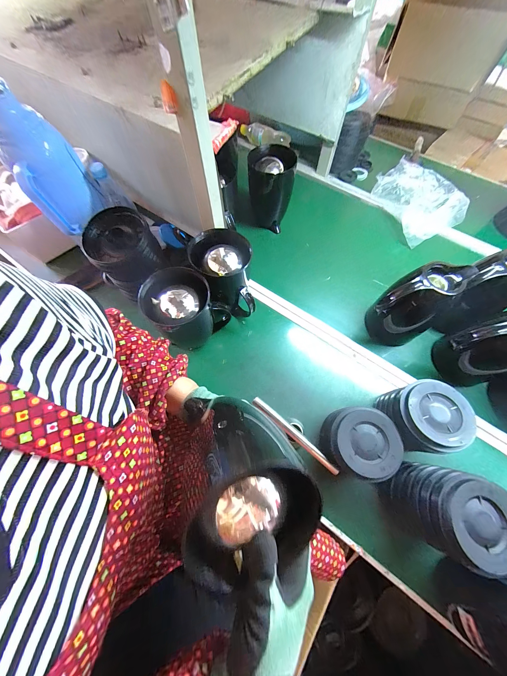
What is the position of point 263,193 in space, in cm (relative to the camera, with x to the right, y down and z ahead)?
(3.0, -42.7, 68.4)

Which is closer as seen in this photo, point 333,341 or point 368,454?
point 368,454

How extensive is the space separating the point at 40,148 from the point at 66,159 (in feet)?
0.132

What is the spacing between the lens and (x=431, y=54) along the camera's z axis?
1022mm

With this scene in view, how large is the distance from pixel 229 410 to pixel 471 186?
1.157 metres

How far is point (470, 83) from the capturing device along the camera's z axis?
3.415 ft

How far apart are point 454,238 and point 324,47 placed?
2.111 ft

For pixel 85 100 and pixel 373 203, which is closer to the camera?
pixel 85 100

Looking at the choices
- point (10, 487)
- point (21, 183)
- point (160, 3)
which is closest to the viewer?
point (10, 487)

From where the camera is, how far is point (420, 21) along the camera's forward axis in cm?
95.6

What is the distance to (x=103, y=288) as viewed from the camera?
26.25 inches

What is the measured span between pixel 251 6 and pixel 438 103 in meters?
1.104

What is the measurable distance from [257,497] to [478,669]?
2.073 ft

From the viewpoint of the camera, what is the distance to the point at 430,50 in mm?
1014

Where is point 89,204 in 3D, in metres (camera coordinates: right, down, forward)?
(-0.398, -0.325, 0.565)

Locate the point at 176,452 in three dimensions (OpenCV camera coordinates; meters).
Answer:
(-0.129, 0.193, 0.391)

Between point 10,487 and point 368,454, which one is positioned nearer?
point 10,487

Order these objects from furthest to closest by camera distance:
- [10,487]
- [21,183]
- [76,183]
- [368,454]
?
[76,183] → [21,183] → [368,454] → [10,487]

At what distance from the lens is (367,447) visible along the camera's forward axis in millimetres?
411

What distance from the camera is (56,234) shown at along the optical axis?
2.268 feet

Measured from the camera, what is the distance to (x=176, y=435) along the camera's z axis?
411mm

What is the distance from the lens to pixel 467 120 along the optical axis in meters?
1.183

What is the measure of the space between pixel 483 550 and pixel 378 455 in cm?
16.0
